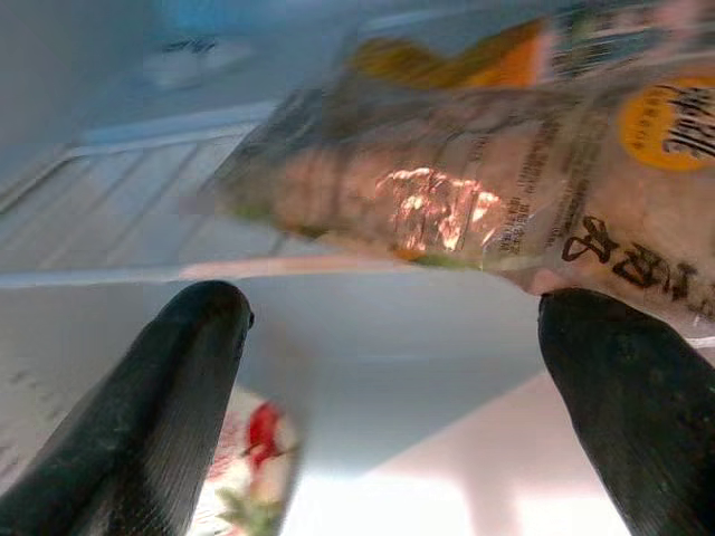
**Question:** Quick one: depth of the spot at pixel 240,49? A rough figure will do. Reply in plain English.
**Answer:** About 28 centimeters.

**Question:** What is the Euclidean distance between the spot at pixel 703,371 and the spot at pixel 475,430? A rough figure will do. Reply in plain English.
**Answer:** I get 22 centimeters.

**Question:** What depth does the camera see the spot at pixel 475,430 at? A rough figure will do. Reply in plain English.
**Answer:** Roughly 26 centimeters from the viewpoint.

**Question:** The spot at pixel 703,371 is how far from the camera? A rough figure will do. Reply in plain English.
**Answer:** Looks like 6 centimeters.

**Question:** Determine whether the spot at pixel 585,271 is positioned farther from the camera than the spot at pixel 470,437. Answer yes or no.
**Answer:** No

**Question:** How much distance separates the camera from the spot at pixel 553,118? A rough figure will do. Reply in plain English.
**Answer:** 10 centimeters.

